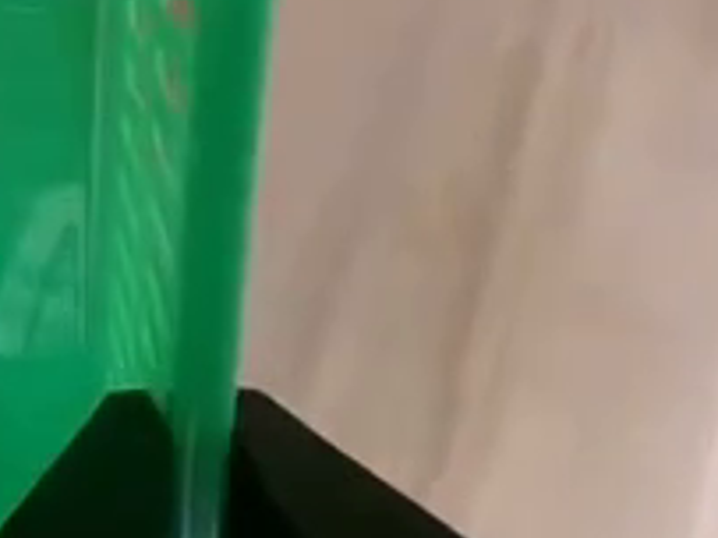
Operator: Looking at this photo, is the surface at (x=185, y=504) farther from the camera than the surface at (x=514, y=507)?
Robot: no
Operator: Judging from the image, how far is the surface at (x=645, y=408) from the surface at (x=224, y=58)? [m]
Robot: ~0.20 m
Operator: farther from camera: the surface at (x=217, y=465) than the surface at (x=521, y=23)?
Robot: no
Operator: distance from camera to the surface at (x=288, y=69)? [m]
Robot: ~0.25 m
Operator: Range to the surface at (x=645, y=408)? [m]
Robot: ~0.27 m
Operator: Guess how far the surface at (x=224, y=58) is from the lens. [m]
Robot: ~0.09 m
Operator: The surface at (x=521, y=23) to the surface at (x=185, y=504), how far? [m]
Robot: ~0.20 m
